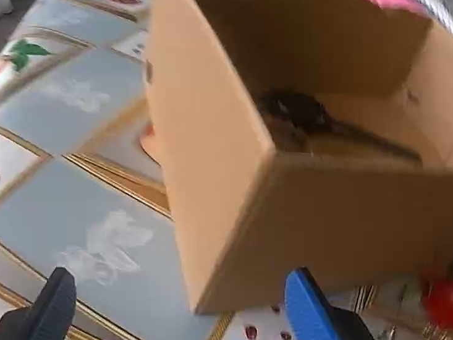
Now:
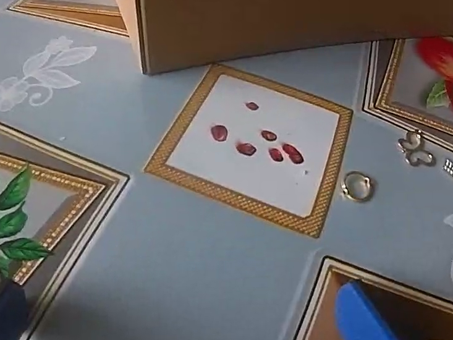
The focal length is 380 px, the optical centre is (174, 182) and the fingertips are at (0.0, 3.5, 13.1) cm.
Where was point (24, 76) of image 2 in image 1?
[88, 248]
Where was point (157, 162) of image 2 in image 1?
out of view
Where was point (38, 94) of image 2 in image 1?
[103, 273]
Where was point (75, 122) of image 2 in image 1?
[139, 311]
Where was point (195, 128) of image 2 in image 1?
[234, 327]
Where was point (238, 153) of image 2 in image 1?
out of view
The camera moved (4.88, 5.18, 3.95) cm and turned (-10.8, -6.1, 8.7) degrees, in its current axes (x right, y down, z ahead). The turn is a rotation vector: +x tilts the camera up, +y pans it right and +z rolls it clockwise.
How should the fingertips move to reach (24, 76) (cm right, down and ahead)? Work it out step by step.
Match in image 1: (88, 248)
Lens distortion: too large to triangulate
Depth by eye ≈ 16.3 cm
Right of the camera ≈ -7.0 cm
Down from the camera ≈ -5.0 cm
From the fingertips = (right, down, depth) - fingertips = (-7.0, -5.0, 16.3) - (0.0, 3.5, 13.1) = (-7.0, -8.5, 3.2) cm
Between the fingers? no
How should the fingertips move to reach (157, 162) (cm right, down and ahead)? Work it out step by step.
Match in image 1: out of view, so can't triangulate
Depth by eye ≈ 13.6 cm
Right of the camera = (x - centre x) * depth / focal length = (157 - 174) * 13.6 / 380 = -0.6 cm
Down from the camera = (y - centre y) * depth / focal length = (162 - 182) * 13.6 / 380 = -0.7 cm
From the fingertips = (right, down, depth) - fingertips = (-0.6, -0.7, 13.6) - (0.0, 3.5, 13.1) = (-0.6, -4.2, 0.5) cm
Between the fingers? no
